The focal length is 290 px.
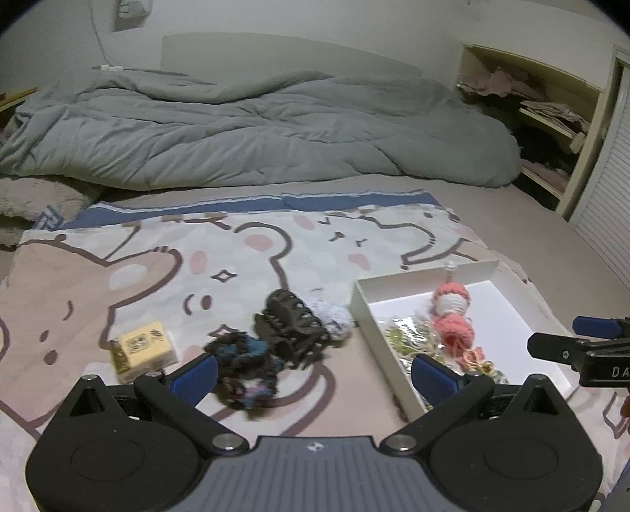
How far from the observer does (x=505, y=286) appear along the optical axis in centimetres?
46.1

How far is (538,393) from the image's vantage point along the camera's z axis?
0.233 feet

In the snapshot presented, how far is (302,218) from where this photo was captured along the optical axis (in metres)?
0.537

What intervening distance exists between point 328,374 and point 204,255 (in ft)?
0.850

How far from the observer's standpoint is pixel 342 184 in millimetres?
716

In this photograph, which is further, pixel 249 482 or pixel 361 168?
pixel 361 168

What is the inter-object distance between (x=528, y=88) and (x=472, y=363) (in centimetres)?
151.6

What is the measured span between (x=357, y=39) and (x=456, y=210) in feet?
2.892

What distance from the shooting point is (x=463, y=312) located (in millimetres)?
367

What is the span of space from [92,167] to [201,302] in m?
0.434

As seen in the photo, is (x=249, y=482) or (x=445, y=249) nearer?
(x=249, y=482)

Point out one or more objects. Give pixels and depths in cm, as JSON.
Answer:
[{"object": "dark scrunchie", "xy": [243, 366], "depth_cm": 26.1}, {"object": "grey-white scrunchie", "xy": [332, 317], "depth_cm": 34.1}, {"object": "tray", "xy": [364, 312], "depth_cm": 36.0}, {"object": "yellow box", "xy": [143, 351], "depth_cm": 27.7}, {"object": "cartoon blanket", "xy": [165, 276], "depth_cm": 38.8}]

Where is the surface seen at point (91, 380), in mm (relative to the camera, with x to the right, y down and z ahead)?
(-77, 32, 76)

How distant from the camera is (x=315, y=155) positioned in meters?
0.703

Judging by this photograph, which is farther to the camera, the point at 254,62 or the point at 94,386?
the point at 254,62

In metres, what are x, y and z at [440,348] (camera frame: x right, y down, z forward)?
(0.150, 0.072, 0.326)

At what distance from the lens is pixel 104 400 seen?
0.223ft

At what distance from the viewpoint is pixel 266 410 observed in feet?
0.906
